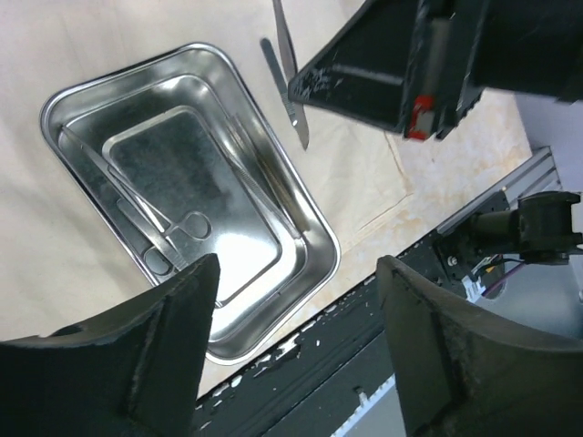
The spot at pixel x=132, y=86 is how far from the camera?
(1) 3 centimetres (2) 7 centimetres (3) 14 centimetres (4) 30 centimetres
4
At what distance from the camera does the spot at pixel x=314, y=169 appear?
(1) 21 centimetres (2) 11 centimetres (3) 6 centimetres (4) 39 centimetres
4
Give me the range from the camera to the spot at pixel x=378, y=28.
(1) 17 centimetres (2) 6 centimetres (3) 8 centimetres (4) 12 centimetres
1
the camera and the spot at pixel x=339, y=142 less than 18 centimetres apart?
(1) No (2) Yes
1
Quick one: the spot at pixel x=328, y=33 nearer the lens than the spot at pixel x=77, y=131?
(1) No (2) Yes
1
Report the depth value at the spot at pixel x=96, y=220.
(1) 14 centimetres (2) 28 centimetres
2
